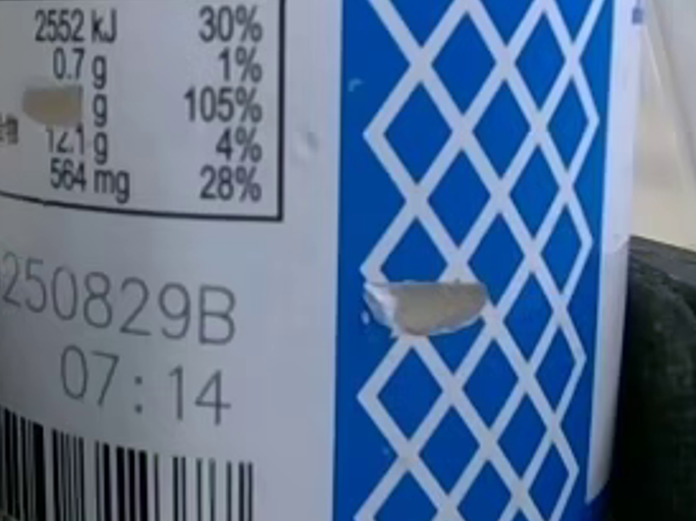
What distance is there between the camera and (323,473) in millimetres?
67

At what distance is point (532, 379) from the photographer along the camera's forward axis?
0.238 ft

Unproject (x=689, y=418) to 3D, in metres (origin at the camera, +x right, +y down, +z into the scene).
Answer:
(0.024, 0.011, 0.077)

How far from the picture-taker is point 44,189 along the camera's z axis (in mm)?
66

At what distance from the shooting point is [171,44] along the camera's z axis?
0.061 meters

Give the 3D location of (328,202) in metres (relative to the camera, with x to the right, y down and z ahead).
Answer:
(-0.001, -0.004, 0.063)

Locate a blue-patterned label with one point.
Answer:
(481, 250)

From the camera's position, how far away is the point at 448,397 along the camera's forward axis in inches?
2.71

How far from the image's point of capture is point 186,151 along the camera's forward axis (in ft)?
0.204

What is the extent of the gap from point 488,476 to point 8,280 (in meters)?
0.036

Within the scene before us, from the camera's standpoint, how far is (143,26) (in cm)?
6.1

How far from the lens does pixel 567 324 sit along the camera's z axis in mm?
74

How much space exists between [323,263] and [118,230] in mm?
14
